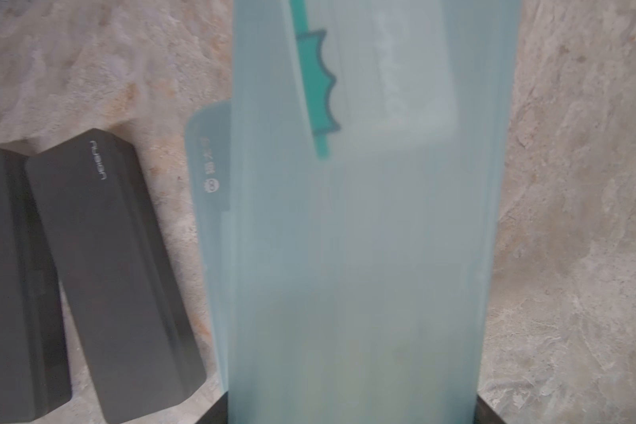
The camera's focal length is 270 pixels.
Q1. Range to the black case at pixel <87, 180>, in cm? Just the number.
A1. 20.0

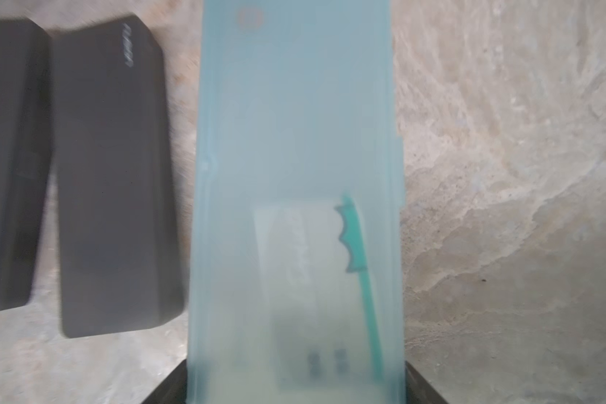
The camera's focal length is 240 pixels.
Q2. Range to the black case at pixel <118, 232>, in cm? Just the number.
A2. 15.9

